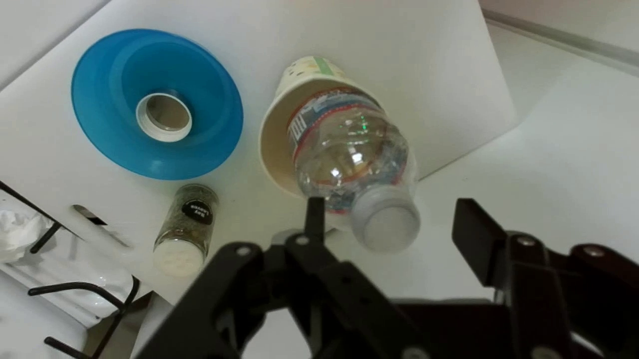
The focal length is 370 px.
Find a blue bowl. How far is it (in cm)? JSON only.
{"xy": [214, 134], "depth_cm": 32.2}
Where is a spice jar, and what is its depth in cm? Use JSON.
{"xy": [187, 224], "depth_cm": 31.0}
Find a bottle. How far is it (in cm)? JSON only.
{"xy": [344, 142], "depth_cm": 17.9}
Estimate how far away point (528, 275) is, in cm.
9.7
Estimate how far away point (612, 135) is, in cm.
30.5
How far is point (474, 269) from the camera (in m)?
0.144
